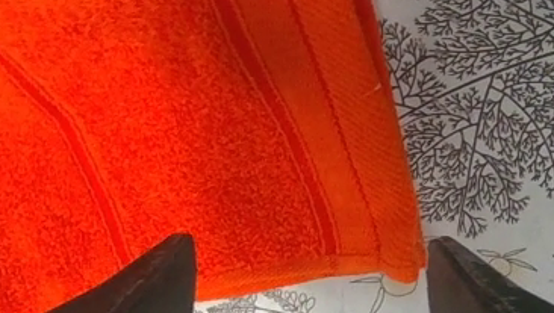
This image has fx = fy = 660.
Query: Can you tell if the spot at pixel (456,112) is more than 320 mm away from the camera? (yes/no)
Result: no
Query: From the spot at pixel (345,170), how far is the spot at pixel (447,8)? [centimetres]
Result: 5.3 cm
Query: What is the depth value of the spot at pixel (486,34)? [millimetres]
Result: 178 mm
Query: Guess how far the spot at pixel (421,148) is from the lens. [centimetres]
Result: 18.9 cm
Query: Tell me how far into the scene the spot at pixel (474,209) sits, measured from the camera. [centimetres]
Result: 18.9 cm
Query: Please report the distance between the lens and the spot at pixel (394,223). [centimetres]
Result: 18.5 cm
